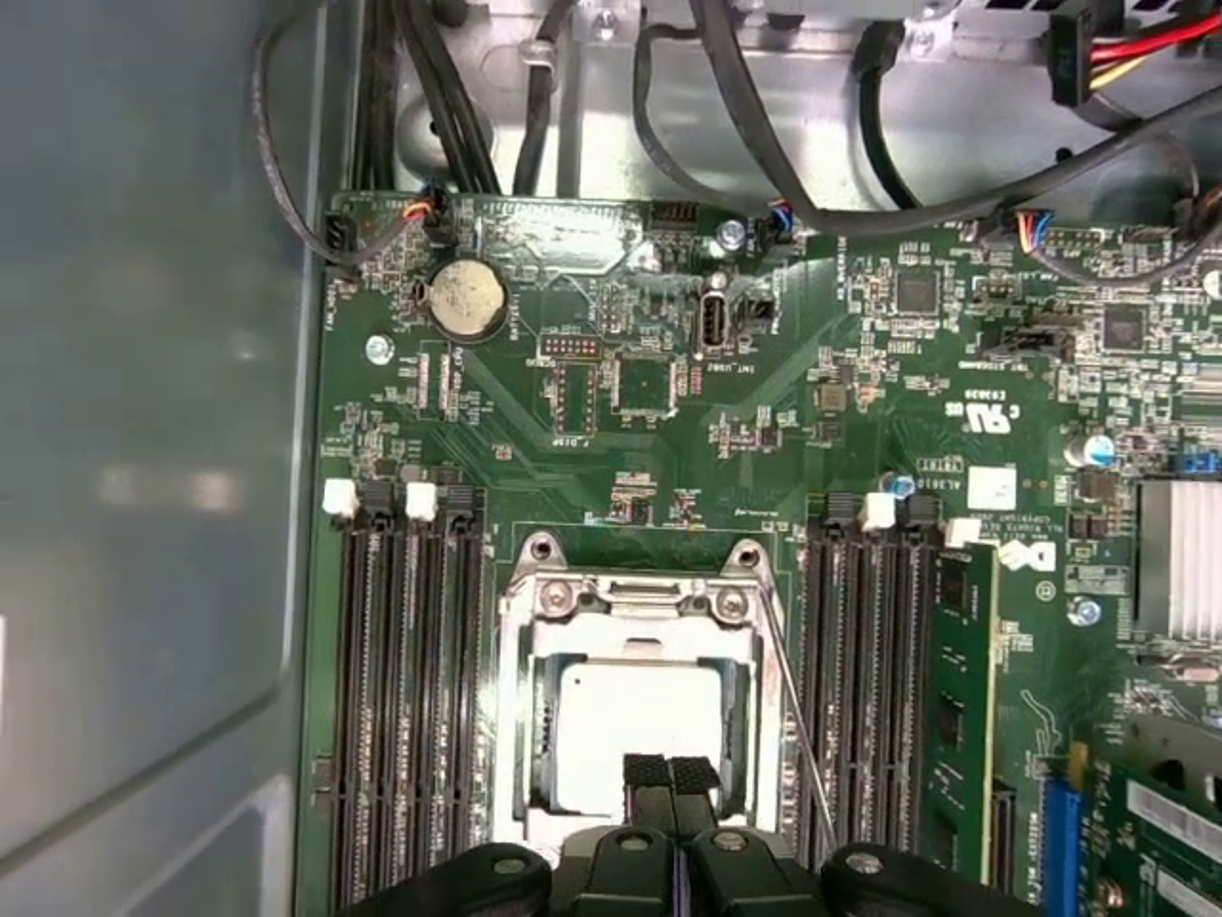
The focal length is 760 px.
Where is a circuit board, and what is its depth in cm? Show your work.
Location: (680, 390)
Edges: (314, 555), (1133, 555)
Size in the image = 1133 − 314 = 819 px
True size ≈ 22.4 cm
Distance from the camera = focal length × true size / size in the image = 760 × 22.4 / 819 = 20.8 cm
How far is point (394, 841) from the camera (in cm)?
20.0
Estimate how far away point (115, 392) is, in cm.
12.5
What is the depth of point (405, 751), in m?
0.201
